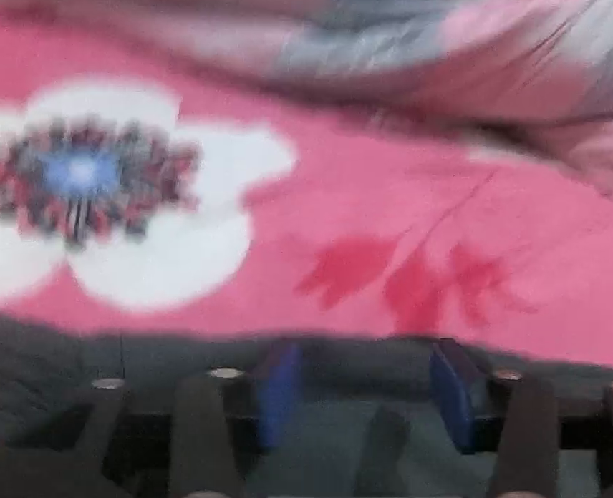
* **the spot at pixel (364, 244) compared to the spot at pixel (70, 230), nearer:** spot at pixel (70, 230)
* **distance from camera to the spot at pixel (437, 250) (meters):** 0.314
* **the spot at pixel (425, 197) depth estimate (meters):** 0.360
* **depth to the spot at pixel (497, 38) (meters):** 0.375
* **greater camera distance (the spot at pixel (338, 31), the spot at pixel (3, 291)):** spot at pixel (338, 31)
